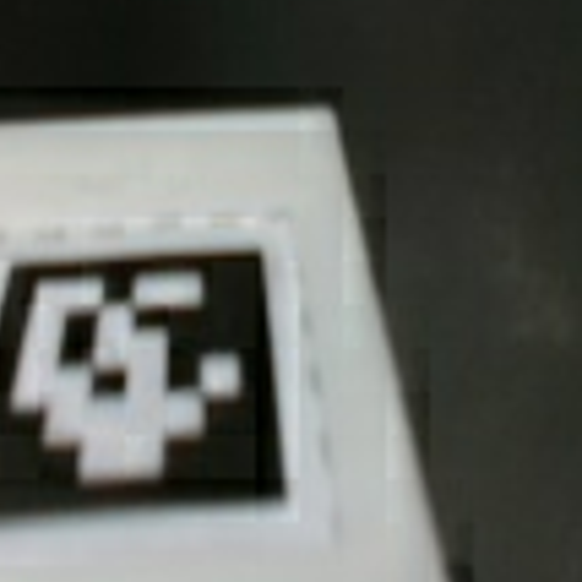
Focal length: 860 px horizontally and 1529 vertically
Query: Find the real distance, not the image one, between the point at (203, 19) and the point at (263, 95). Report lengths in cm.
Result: roughly 1.1 centimeters
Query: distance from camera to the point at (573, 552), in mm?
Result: roughly 158 millimeters
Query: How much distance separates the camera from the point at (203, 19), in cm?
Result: roughly 12.7 centimeters
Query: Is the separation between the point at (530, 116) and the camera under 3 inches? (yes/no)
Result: no
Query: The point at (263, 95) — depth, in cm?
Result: roughly 13.1 centimeters
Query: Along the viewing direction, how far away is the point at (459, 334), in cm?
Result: roughly 14.5 centimeters
